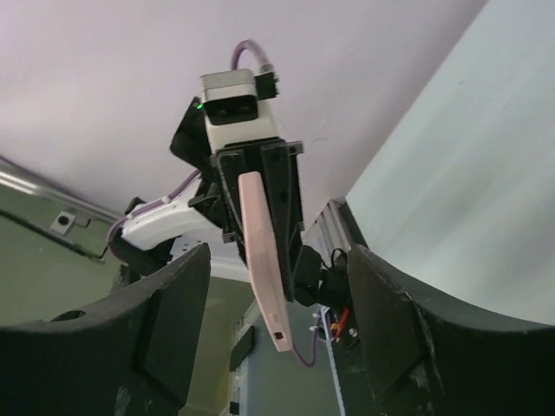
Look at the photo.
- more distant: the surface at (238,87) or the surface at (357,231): the surface at (357,231)
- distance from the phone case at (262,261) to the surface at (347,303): 47 cm
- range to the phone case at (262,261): 17 cm
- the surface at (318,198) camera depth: 89 cm
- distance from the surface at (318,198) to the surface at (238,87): 65 cm
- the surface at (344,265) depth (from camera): 65 cm
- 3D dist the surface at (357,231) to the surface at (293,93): 33 cm
